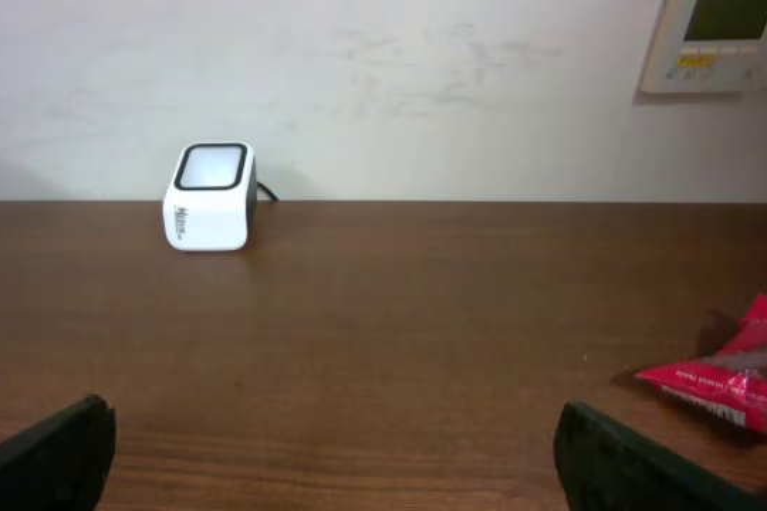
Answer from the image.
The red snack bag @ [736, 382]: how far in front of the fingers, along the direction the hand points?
14.6 cm.
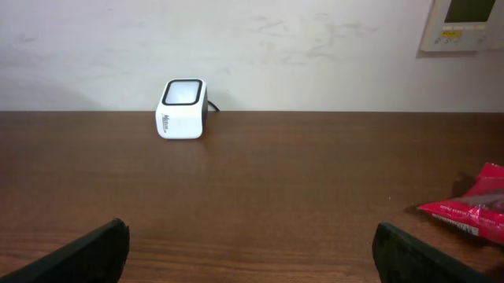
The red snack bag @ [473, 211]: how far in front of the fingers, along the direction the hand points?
14.6 cm.
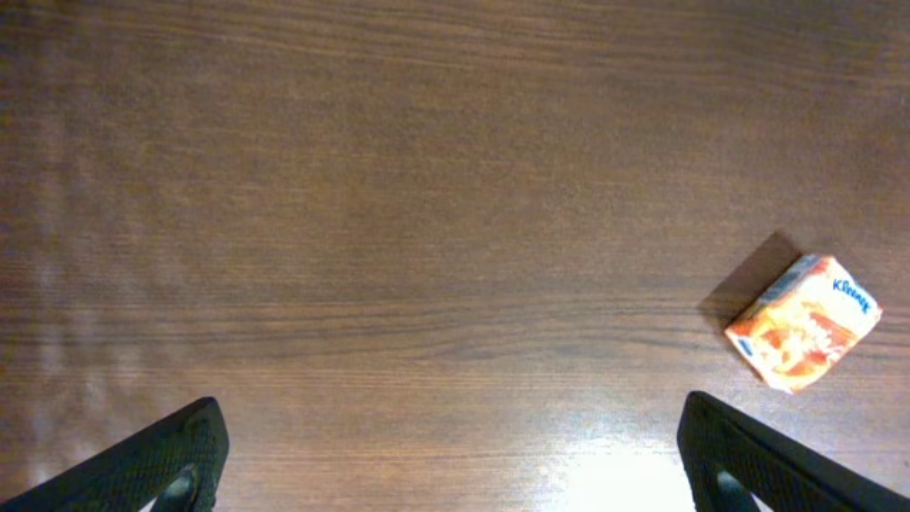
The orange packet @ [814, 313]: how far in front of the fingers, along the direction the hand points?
16.2 cm.
